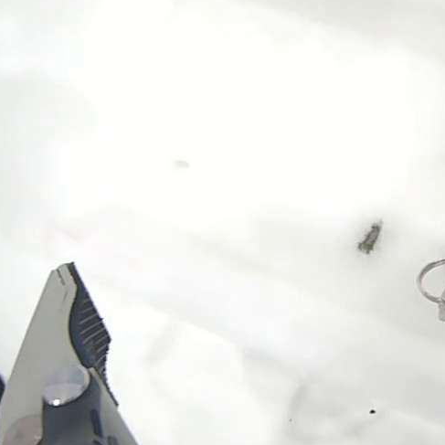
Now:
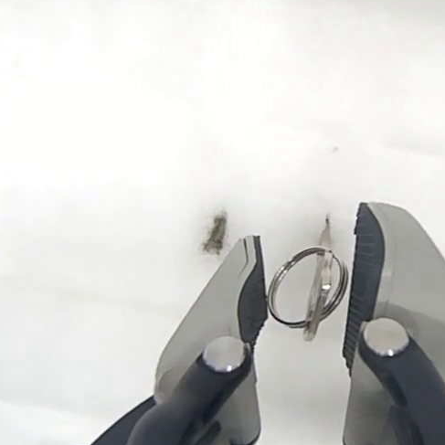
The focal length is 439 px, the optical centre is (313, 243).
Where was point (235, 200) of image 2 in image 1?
[391, 214]
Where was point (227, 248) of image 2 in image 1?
[376, 250]
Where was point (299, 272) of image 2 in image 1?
[429, 281]
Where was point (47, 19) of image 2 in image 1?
[294, 63]
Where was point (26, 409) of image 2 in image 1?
[169, 359]
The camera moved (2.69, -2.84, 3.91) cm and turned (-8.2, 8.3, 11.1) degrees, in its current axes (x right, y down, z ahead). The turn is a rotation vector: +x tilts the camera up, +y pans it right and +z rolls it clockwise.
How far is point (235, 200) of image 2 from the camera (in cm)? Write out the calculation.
In image 1: (391, 214)
Lens distortion: small
Corrected for the turn = (391, 214) rotated by (8.2, -8.3, -11.1) degrees = (315, 142)
Parallax in x = 315 − 235 = 80 px
Pixels from centre = 315 − 313 = 2 px
Depth = (focal length × move right − pixels from centre × move ahead) / parallax = (439 × 2.69 − 2 × 3.91) / 80 = (1180.91 − 7.82) / 80 = 1173.09 / 80 = 14.7 cm
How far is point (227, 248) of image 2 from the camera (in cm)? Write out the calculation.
In image 1: (376, 250)
Lens distortion: small
Corrected for the turn = (376, 250) rotated by (8.2, -8.3, -11.1) degrees = (307, 181)
Parallax in x = 307 − 227 = 80 px
Pixels from centre = 307 − 313 = -6 px
Depth = (focal length × move right − pixels from centre × move ahead) / parallax = (439 × 2.69 − (-6) × 3.91) / 80 = (1180.91 − (-23.46)) / 80 = 1204.37 / 80 = 15.1 cm
